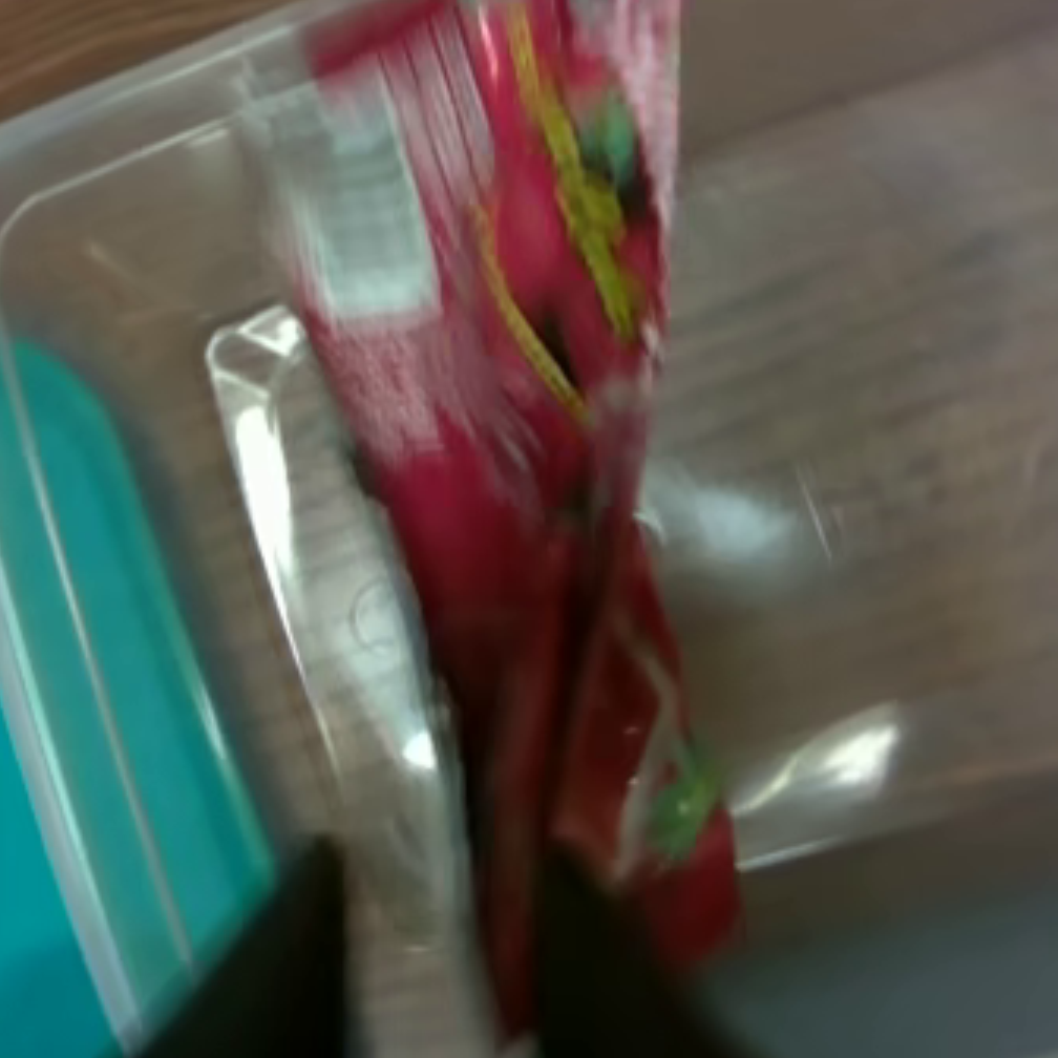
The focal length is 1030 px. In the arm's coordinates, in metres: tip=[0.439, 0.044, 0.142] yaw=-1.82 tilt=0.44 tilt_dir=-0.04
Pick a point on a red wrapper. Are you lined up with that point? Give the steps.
Red wrapper: at (477, 190)
Where the gripper would land: (498, 668)
Error right in the image ~ 0.003 m
Error up in the image ~ 0.071 m
Image right, in the arm's axes = (cos(yaw), sin(yaw)) = (cos(-1.82), sin(-1.82)) = (-0.247, -0.969)
Image up, in the arm's axes = (-sin(yaw), cos(yaw)) = (0.969, -0.247)
Move = error right * image right + error up * image up = 0.003 * (-0.247, -0.969) + 0.071 * (0.969, -0.247) = (0.068, -0.020) m
New position = tip + move = (0.439, 0.044) + (0.068, -0.020) = (0.507, 0.024) m
Length of the move = sqrt(0.068**2 + (-0.020)**2) = 0.071 m
Lined up (within 0.02 m)? 0.071 >= 0.02, so no
